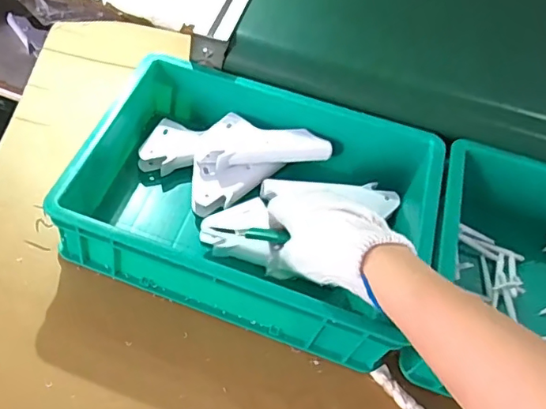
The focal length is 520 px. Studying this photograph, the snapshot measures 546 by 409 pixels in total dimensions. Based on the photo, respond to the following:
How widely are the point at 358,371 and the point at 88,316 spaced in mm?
257

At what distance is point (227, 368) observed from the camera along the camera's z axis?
1.545 feet

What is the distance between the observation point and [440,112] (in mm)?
650

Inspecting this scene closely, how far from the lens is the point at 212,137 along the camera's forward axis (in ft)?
1.971

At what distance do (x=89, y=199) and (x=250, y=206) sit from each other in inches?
6.65

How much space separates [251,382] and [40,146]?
1.186ft

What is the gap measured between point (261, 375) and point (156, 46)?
489mm

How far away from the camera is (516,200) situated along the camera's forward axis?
0.635 m

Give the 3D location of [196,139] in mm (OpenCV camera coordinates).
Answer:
(-93, -73, 599)

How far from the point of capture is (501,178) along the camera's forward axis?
2.062ft

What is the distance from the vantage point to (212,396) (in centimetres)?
45.0

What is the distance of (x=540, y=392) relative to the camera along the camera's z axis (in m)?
0.337

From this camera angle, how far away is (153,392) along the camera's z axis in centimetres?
43.7

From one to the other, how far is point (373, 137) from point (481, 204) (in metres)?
0.140

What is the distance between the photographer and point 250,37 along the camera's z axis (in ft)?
2.018

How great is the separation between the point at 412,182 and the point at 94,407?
0.401 m

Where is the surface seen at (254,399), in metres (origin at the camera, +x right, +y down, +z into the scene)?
(-0.020, 0.176, 0.463)

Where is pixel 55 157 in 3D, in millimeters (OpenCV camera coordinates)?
(-256, -56, 579)
